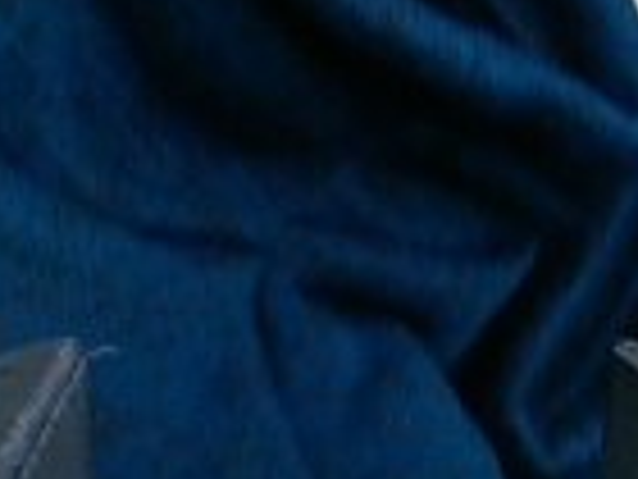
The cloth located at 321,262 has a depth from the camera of 0.20 metres.
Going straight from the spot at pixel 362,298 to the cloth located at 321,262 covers 0.01 metres.
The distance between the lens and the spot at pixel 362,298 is 0.20 metres.
